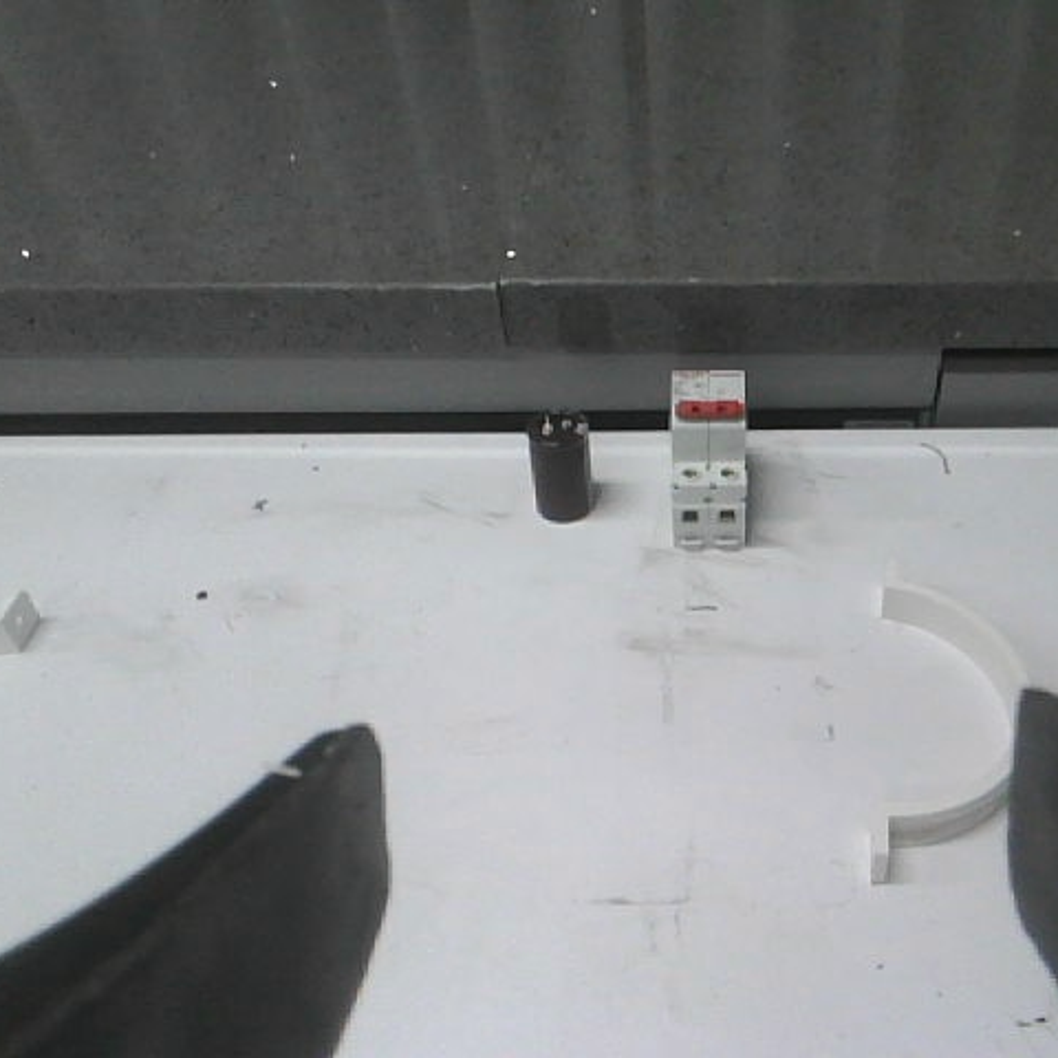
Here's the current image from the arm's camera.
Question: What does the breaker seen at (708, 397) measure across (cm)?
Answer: The estimated width of the breaker seen at (708, 397) is 3.4 centimetres.

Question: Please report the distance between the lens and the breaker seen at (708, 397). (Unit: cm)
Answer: The breaker seen at (708, 397) is at a depth of 50.0 centimetres.

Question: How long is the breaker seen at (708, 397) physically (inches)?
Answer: In the real world, the longest dimension of the breaker seen at (708, 397) is about 3.3 inches.

